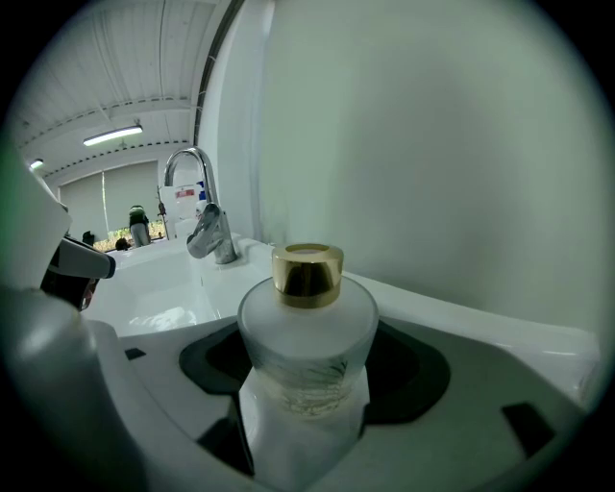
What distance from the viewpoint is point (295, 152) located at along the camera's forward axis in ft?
1.112

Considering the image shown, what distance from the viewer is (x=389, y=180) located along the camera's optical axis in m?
0.195

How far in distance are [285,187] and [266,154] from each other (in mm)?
182

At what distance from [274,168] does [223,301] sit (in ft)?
1.330

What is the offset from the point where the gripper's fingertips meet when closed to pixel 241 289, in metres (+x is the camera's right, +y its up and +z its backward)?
(-0.090, -0.012, -0.089)

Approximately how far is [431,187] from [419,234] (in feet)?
0.224

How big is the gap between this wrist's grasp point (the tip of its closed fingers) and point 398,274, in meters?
0.186

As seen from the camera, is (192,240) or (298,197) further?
(298,197)

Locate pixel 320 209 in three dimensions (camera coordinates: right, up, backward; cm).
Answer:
(2.7, 7.8, -31.6)

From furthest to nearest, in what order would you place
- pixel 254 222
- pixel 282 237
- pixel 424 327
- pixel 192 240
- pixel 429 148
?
pixel 254 222, pixel 282 237, pixel 192 240, pixel 429 148, pixel 424 327

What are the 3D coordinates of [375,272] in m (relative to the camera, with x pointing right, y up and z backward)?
(0.119, -0.049, -0.243)

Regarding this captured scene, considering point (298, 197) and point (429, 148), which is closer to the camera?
point (429, 148)

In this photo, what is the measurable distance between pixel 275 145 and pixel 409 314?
515mm

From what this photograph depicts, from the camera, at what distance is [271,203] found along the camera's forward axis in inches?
18.60

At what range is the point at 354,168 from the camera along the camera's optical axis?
0.235m

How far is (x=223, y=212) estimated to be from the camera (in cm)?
27.3

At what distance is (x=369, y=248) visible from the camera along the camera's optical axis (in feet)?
0.805

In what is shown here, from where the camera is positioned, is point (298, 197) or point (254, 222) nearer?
point (298, 197)

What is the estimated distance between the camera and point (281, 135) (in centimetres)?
36.9

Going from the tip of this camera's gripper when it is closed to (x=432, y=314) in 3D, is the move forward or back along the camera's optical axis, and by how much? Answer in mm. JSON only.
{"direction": "back", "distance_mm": 24}

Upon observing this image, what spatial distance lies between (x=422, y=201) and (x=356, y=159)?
13.2 centimetres

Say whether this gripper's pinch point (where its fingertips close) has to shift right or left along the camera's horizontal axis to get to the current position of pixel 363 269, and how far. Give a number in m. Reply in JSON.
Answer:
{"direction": "right", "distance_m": 0.111}

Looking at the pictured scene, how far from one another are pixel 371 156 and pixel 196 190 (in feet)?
5.026

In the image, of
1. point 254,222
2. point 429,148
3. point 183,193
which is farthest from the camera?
point 183,193

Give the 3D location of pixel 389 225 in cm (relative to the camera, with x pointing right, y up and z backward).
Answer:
(12.8, 3.1, -21.1)

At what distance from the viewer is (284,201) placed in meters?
0.411

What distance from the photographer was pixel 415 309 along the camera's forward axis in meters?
0.091
